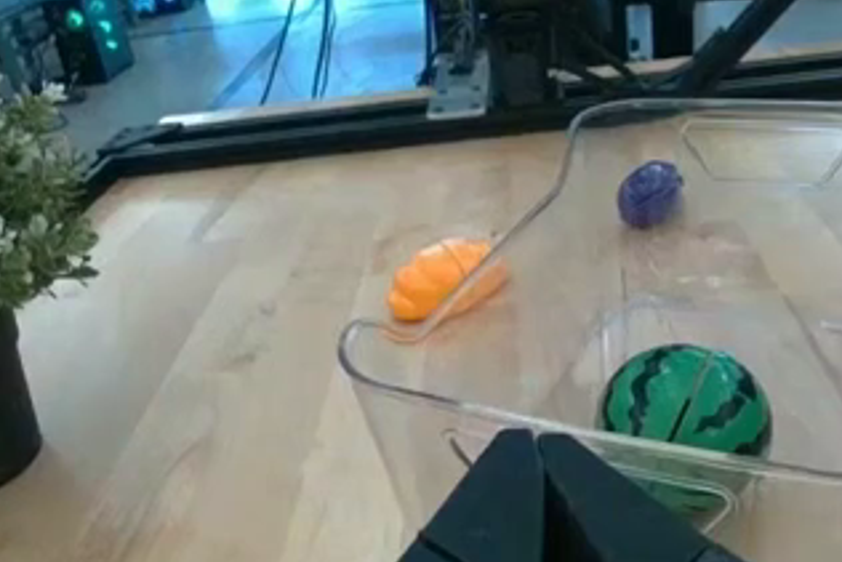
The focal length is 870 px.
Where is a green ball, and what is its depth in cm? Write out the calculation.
Pixel: (686, 398)
Endpoints: (610, 380), (767, 410)
Apparent span = √((767 − 610)² + (410 − 380)²) = 160 px
Real span ≈ 5.7 cm
Distance = focal length × real span / apparent span = 870 × 5.7 / 160 = 31.0 cm
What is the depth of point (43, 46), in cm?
435.2
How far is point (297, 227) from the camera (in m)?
0.62
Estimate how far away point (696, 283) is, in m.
0.48
